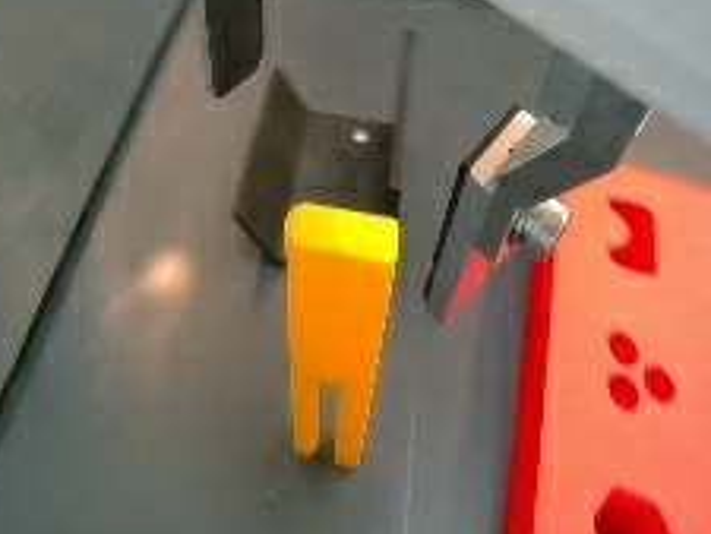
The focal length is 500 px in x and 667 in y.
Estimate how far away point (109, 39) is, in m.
0.415
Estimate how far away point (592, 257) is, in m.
0.289
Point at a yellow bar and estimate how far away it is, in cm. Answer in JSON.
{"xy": [342, 263], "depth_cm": 17.2}
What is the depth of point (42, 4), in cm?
37.8
